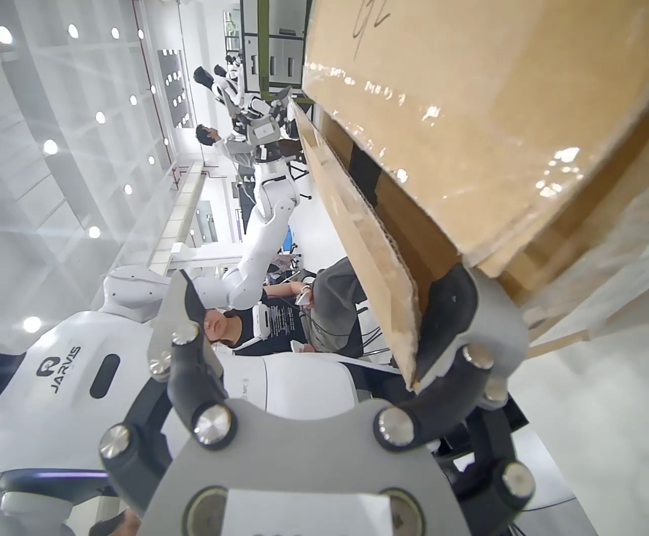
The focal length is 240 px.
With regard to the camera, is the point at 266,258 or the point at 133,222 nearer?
the point at 266,258

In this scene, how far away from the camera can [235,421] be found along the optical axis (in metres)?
0.06

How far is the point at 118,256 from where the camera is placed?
187.35 inches

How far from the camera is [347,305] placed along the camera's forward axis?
963 millimetres

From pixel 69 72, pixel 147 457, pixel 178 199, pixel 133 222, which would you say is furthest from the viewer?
pixel 178 199

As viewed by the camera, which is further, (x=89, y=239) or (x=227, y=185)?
(x=227, y=185)

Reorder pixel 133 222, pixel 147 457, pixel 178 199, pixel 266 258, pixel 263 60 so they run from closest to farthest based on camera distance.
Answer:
pixel 147 457
pixel 266 258
pixel 263 60
pixel 133 222
pixel 178 199

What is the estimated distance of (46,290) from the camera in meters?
3.52

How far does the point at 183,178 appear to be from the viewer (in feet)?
20.27

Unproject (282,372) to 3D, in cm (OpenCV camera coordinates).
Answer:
(-6.3, 22.4, 48.7)

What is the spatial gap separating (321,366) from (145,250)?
613.7 centimetres

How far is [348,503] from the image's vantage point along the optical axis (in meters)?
0.04

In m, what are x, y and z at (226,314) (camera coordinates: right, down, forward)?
(-0.433, 0.265, 1.212)

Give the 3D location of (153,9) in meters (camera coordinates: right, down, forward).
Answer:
(-3.349, -5.338, 4.586)

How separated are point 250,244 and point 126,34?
711.5cm

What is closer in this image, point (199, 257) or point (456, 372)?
point (456, 372)

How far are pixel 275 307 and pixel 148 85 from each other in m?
6.91

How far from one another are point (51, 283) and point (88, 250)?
822 mm

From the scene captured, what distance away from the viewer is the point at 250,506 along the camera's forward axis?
0.146ft

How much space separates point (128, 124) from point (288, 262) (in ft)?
14.85

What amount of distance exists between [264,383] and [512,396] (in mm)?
390

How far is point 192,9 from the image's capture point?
4.57m

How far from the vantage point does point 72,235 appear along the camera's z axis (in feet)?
12.83
